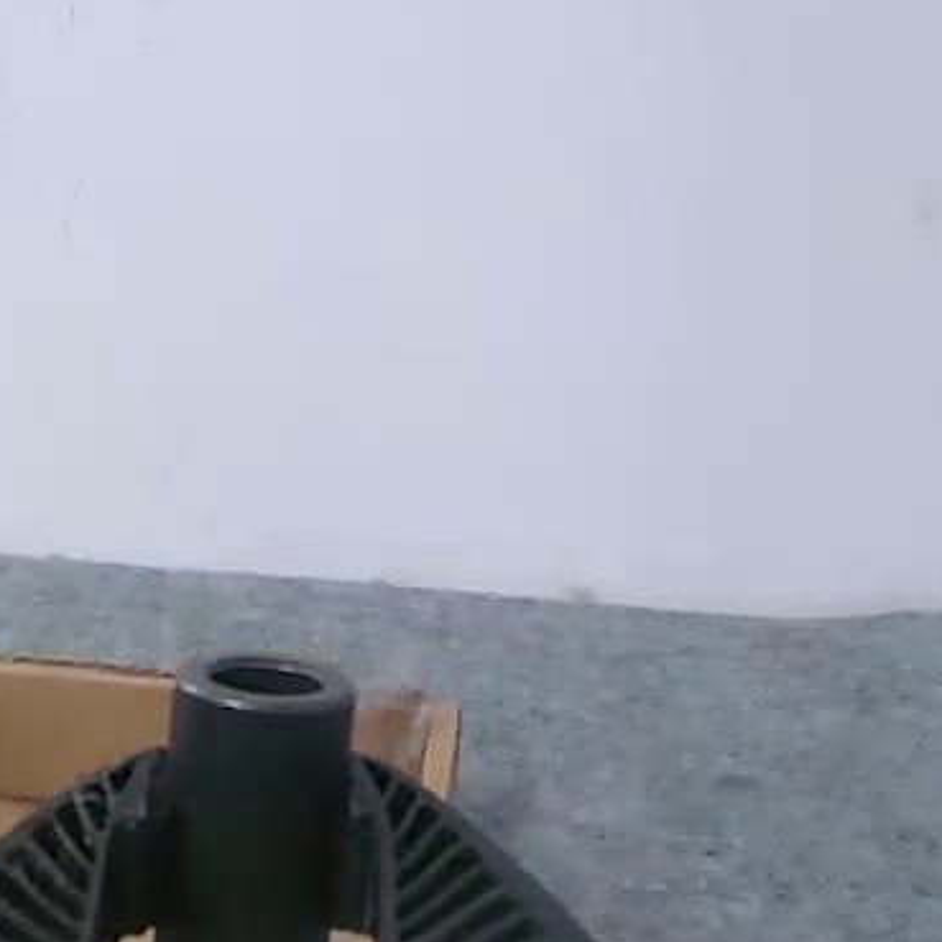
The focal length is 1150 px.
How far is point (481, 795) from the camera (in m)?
0.343
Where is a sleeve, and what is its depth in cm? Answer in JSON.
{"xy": [254, 915], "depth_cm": 11.8}
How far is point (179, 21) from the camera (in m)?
0.377
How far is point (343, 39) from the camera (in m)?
0.374
